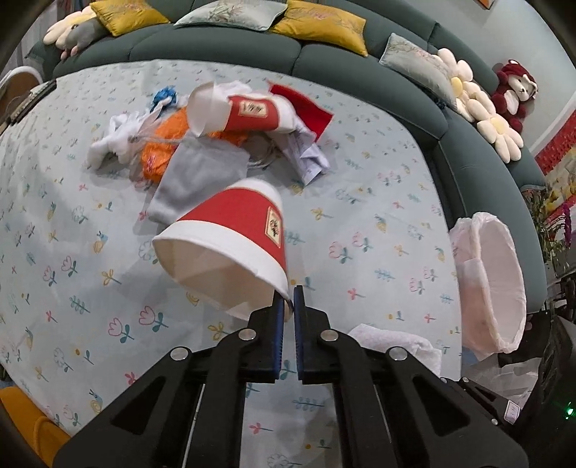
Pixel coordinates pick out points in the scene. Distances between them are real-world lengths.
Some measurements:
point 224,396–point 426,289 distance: 9 in.
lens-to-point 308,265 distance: 7 in.
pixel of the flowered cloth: 378,202
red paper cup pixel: 230,238
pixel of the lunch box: No lunch box in this image.
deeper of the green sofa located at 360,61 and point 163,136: The green sofa located at 360,61.
